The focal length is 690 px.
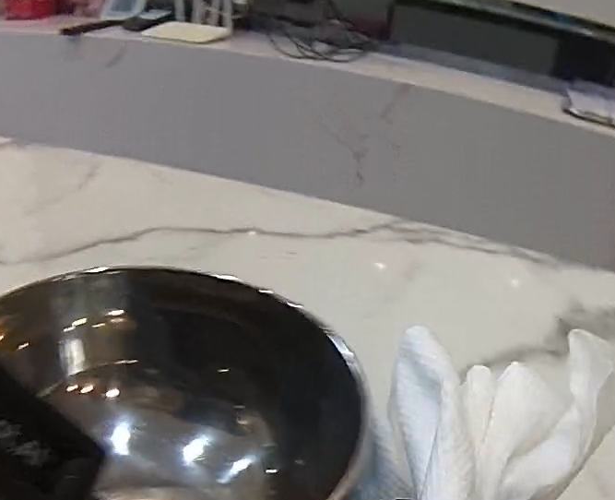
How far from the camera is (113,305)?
0.229m

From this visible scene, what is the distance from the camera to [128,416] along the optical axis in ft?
0.748

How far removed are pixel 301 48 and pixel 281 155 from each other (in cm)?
24.7

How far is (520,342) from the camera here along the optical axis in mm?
336

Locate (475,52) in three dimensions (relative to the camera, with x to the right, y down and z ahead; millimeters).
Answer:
(376, -476, 1560)

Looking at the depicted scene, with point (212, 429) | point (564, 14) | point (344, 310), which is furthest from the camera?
point (564, 14)

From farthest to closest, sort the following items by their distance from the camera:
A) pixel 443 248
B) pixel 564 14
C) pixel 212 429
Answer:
1. pixel 564 14
2. pixel 443 248
3. pixel 212 429

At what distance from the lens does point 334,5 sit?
63.68 inches

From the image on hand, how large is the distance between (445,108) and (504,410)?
1243mm

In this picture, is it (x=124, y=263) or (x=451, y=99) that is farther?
(x=451, y=99)

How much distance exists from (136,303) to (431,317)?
0.171m

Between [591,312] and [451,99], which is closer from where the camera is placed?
[591,312]

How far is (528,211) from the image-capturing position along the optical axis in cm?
133.1

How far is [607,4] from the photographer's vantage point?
1.336 m

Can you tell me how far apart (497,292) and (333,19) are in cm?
136.5

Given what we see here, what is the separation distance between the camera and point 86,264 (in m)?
0.371

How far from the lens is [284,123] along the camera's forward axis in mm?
1457

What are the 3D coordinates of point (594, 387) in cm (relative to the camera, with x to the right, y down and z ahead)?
(6.2, 2.9, 13.8)

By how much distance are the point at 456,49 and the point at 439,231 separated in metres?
1.243

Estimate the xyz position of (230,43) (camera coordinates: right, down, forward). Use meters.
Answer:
(-0.183, -0.456, 1.488)

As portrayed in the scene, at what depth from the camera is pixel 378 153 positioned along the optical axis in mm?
1405

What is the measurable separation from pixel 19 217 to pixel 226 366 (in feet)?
0.836

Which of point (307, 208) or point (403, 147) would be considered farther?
point (403, 147)
